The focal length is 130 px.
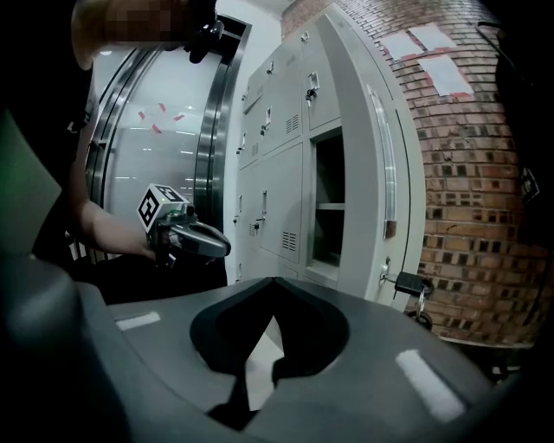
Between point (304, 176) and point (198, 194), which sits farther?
point (198, 194)

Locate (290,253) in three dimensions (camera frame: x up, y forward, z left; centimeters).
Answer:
(-12.8, 46.8, -4.8)

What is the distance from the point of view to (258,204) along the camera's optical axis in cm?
64.2

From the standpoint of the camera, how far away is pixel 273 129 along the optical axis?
0.547m

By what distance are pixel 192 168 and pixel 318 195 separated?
929mm

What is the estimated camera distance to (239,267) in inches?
33.69

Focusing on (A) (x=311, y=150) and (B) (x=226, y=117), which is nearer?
(A) (x=311, y=150)

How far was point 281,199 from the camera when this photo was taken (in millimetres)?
506

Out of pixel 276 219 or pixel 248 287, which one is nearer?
pixel 248 287

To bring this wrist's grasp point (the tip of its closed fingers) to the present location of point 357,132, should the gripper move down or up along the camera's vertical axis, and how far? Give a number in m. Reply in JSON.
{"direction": "up", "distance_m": 0.100}

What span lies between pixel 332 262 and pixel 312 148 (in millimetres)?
399

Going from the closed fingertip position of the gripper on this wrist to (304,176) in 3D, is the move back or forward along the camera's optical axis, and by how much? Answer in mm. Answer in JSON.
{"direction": "forward", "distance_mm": 312}

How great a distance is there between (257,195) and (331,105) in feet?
1.606

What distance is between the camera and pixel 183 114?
2.432ft

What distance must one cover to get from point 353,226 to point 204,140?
114.8 cm

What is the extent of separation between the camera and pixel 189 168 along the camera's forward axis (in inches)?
32.76

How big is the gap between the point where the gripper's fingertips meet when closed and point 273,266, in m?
0.471

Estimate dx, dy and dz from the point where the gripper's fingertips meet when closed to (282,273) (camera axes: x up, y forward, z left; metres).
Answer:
(-0.167, 0.393, -0.028)

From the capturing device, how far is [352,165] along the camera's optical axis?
0.062 metres

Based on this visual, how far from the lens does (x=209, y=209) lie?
85.5 cm

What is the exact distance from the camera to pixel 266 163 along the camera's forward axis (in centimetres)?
58.7

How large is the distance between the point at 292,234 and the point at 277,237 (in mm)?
87

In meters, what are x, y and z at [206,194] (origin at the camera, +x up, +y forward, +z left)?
(0.185, 0.894, 0.526)

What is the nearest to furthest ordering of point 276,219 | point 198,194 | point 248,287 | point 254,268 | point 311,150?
point 248,287, point 311,150, point 276,219, point 254,268, point 198,194

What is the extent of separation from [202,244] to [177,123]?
1.166 meters

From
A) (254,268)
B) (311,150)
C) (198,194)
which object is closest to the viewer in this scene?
(311,150)

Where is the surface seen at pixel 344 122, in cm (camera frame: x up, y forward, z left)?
(5.7, 6.2, -4.0)
